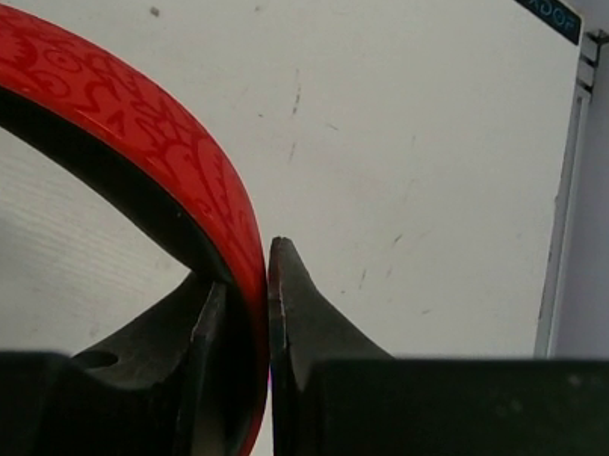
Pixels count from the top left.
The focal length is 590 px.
The extra depth of pixel (550,213) over pixel (97,319) is 20 cm.
The segment joining pixel (26,200) and pixel (97,319) has a length of 8 cm.
The range from the camera to pixel (372,52) is 45 cm.
For pixel (579,27) versus pixel (384,0), closer to the camera is pixel (384,0).
Looking at pixel (26,200) and pixel (552,310), what sits nearer the lens is pixel (26,200).
As the crow flies, pixel (384,0) to pixel (552,310) is 32 cm.
A string stretched from pixel (550,213) to pixel (372,52) would measure 23 cm.
